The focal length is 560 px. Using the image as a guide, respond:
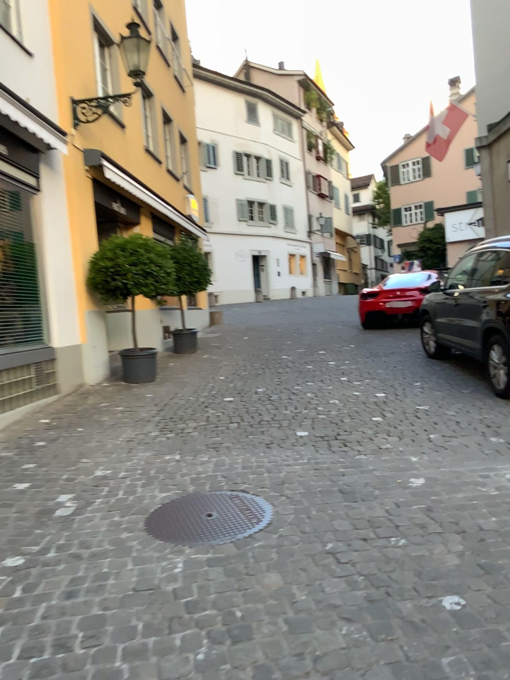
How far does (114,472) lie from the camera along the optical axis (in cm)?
404

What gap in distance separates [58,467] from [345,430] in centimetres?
233

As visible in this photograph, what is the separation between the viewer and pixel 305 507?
3.25 meters

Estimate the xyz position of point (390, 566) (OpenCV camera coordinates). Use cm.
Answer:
(62, 106, 256)

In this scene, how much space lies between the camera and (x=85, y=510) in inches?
134

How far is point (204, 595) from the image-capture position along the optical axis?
2.38 metres

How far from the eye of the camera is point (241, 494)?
137 inches

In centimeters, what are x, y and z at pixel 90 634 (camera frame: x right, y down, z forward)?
(-63, 117, 216)

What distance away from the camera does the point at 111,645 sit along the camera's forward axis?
6.86 ft

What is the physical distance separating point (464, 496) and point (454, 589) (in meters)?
1.07

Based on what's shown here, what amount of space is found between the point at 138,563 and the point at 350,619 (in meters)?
1.07

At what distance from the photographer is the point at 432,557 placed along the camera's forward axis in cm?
262

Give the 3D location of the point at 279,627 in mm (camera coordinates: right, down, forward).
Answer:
(95, 1121, 2137)

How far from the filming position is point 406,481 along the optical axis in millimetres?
3602

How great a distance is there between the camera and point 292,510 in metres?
3.22
